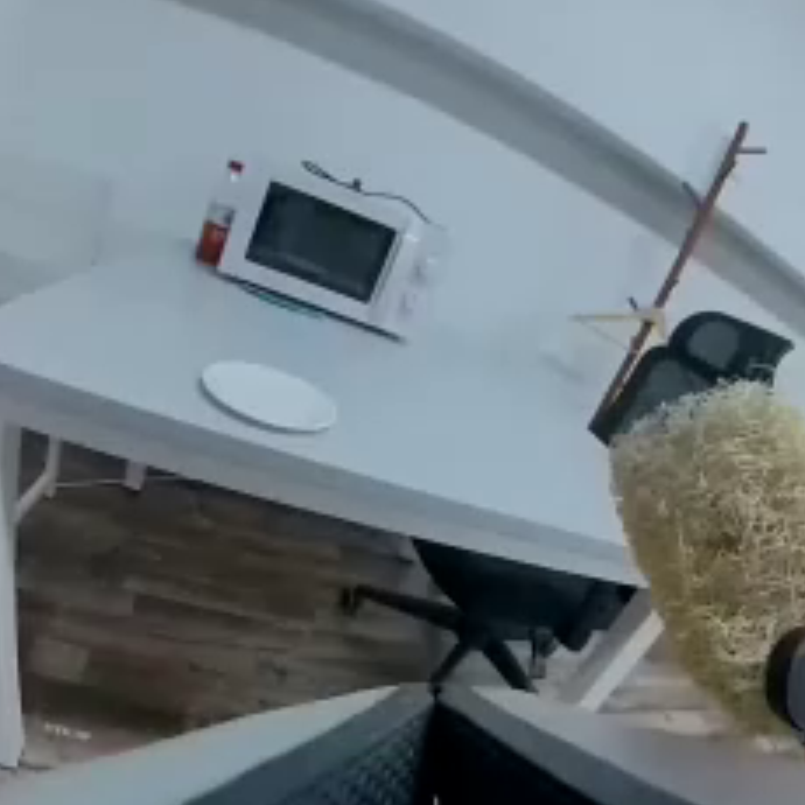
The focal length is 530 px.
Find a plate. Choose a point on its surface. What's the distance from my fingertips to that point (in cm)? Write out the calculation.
Where the fingertips would meet: at (464, 674), depth ≈ 11.0 cm
Plate: at (267, 393), depth ≈ 56.4 cm
Forward = object depth - fingertip depth = 56.4 - 11.0 = 45.4 cm
Right of the fingertips ≈ -18.5 cm
Down from the fingertips ≈ -9.6 cm
Straight-line distance = √(forward² + right² + down²) = √(45.4² + (-18.5)² + (-9.6)²) = 50.0 cm
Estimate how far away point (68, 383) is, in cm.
42.4
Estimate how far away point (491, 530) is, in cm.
58.4
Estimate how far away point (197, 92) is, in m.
1.232
